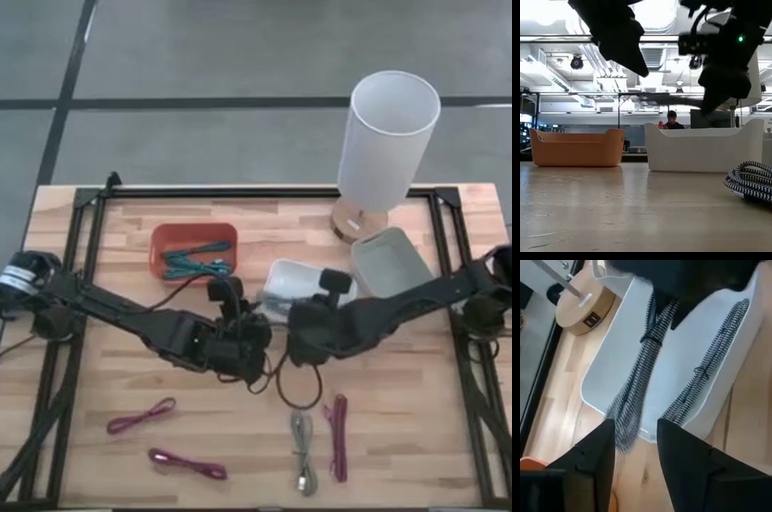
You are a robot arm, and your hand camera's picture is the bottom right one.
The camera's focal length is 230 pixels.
### The tray seen at (598, 386) is how far from the camera?
around 11.0 inches

### Who's closer to the camera, point (658, 346) or point (726, 417)?
point (658, 346)

### Is point (710, 401) in excess of 20 inches from the lens?
no

### the depth at point (598, 417)?
around 13.4 inches

### If you stretched a string from the tray seen at (598, 386) straight to point (691, 372), how long would it be?
around 4.5 inches

### Between point (598, 417) and point (563, 319), what's the distance?
around 8.8 inches

